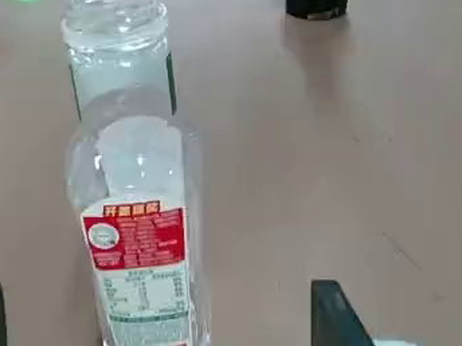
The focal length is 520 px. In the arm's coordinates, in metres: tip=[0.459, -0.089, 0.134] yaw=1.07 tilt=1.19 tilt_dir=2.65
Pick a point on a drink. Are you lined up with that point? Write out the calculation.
Drink: at (134, 235)
Spot straight below the gripper: below the picture
Error right in the picture: about -0.015 m
Error up in the picture: about 0.053 m
Picture right, in the arm's axes = (cos(yaw), sin(yaw)) = (cos(1.07), sin(1.07)) = (0.480, 0.877)
Picture up, in the arm's axes = (-sin(yaw), cos(yaw)) = (-0.877, 0.480)
Move = error right * picture right + error up * picture up = -0.015 * (0.480, 0.877) + 0.053 * (-0.877, 0.480) = (-0.054, 0.012) m
New position = tip + move = (0.459, -0.089) + (-0.054, 0.012) = (0.405, -0.077) m
Length of the move = sqrt((-0.054)^2 + 0.012^2) = 0.055 m
Lined up (within 0.02 m)? 0.055 >= 0.02, so no
